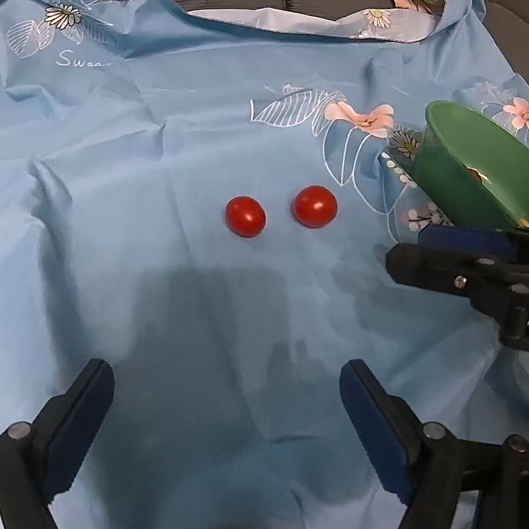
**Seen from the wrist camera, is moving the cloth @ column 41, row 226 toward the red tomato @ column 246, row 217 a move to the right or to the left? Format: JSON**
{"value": "right"}

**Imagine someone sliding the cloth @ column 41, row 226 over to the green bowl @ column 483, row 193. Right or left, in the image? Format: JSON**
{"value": "right"}

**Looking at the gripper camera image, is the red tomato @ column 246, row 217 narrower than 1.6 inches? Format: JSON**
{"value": true}

